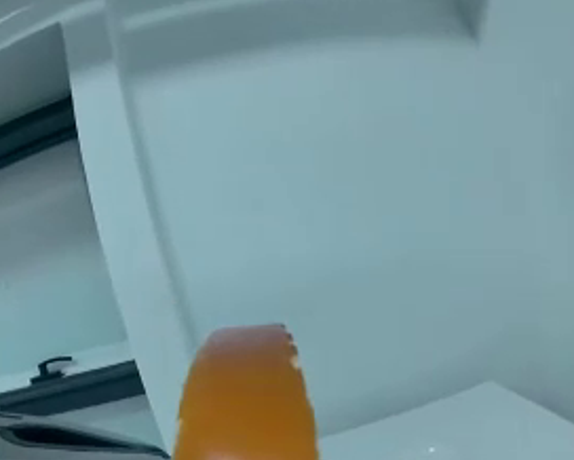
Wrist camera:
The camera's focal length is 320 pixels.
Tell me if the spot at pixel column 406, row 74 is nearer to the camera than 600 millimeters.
nope
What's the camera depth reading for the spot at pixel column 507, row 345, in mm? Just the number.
705
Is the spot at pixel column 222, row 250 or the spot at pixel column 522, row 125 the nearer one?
spot at pixel column 222, row 250
